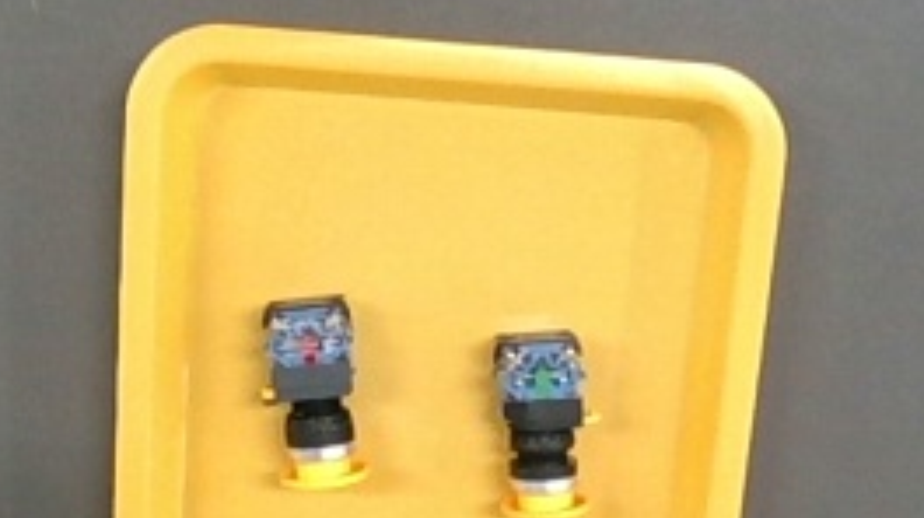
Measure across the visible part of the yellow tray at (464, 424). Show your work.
True span: about 26.3 cm
Edge pixels: (120, 408), (746, 438)
Span in pixels = sqrt((746 - 120)^2 + (438 - 408)^2) = 627 px
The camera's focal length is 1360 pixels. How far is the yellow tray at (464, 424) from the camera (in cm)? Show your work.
Distance from the camera = focal length * true span / span in pixels = 1360 * 26.3 / 627 = 57.0 cm
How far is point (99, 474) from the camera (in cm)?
59.7
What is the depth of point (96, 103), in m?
0.56
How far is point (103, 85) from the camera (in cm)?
56.1
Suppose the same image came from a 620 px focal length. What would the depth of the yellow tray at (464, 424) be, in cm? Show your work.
Distance from the camera = focal length * true span / span in pixels = 620 * 26.3 / 627 = 26.0 cm
